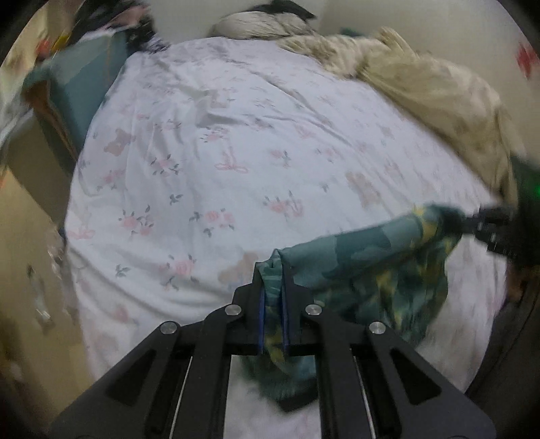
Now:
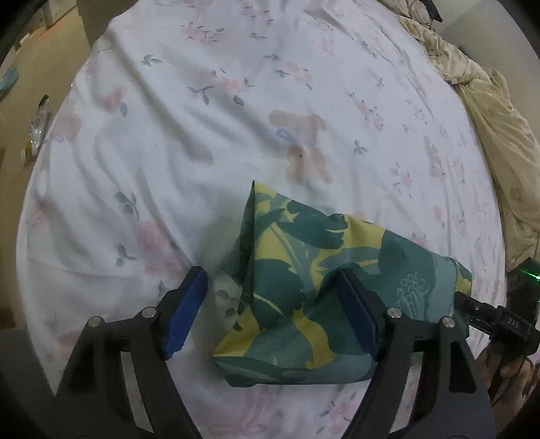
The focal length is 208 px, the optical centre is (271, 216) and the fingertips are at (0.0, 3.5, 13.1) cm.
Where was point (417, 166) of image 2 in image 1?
[345, 203]
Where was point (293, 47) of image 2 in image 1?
[205, 189]
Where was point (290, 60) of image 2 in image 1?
[208, 210]
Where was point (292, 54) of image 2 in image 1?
[207, 200]
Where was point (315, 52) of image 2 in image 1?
[223, 177]
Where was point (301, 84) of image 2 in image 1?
[226, 230]
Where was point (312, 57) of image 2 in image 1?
[222, 188]
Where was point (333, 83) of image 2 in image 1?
[248, 206]
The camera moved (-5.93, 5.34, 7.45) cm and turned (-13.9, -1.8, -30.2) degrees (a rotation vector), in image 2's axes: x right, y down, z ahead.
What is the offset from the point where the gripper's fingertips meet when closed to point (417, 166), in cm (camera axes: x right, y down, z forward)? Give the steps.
Match in image 1: (345, 203)
Lens distortion: too large to triangulate
Depth ~ 21.0 cm
Right of the camera ~ 18.5 cm
Down from the camera ~ -6.4 cm
Offset = (right, down, depth) - fingertips = (18.5, -6.4, 21.0) - (0.0, 3.5, 13.1) = (18.5, -9.9, 7.9) cm
Between the fingers? no
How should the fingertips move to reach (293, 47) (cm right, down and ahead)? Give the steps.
Match in image 1: (205, 189)
Lens distortion: too large to triangulate
Depth ~ 17.3 cm
Right of the camera ~ 2.5 cm
Down from the camera ~ -18.7 cm
Offset = (right, down, depth) - fingertips = (2.5, -18.7, 17.3) - (0.0, 3.5, 13.1) = (2.5, -22.2, 4.2) cm
Between the fingers? no
